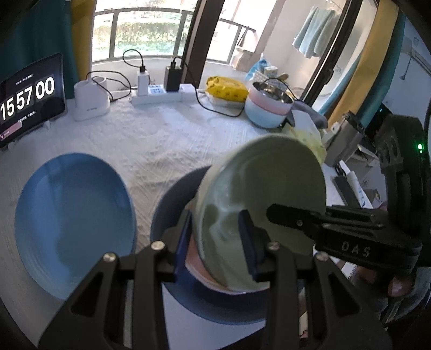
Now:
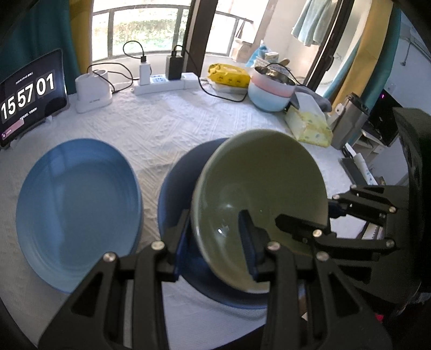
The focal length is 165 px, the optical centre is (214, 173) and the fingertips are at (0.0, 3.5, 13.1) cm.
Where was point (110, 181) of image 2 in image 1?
[105, 196]
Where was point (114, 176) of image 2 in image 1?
[109, 192]
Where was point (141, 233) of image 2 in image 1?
[135, 248]
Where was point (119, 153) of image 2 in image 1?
[114, 172]
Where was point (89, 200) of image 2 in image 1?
[85, 213]
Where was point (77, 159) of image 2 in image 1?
[74, 172]
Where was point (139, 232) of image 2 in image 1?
[133, 250]
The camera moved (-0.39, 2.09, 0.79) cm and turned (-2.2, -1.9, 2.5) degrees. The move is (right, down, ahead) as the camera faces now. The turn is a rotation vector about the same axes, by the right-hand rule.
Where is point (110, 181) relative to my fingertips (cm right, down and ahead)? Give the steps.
In image 1: (105, 196)
Lens distortion: too large to triangulate
Depth by eye: about 18.8 cm
Right of the camera: about -13.8 cm
Down from the camera: about 1.0 cm
From the fingertips = (right, down, depth) - fingertips = (-13.8, 1.0, 18.8) - (0.0, 3.5, 13.1) = (-13.8, -2.5, 5.7) cm
Would the fingertips close on that exact spot? no
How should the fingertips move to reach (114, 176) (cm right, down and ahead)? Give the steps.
In image 1: (109, 192)
Lens distortion: too large to triangulate
Depth by eye: about 18.9 cm
Right of the camera: about -13.2 cm
Down from the camera: about 0.3 cm
From the fingertips = (right, down, depth) - fingertips = (-13.2, 0.3, 18.9) - (0.0, 3.5, 13.1) = (-13.2, -3.2, 5.8) cm
Would the fingertips close on that exact spot? no
